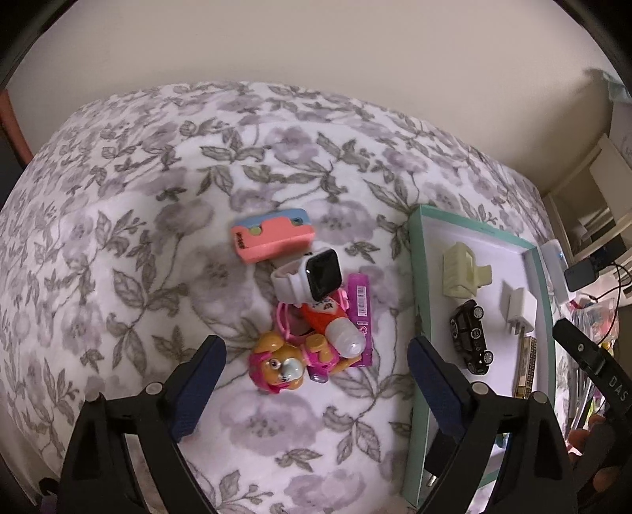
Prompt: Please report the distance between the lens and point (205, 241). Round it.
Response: 8 in, roughly.

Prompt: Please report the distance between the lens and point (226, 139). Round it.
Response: 11 in, roughly.

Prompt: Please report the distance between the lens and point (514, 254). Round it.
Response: 11 in, roughly.

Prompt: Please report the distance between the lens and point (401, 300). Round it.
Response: 9 in, roughly.

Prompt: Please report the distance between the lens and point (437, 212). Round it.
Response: 9 in, roughly.

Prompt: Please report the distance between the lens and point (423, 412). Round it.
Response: 6 in, roughly.

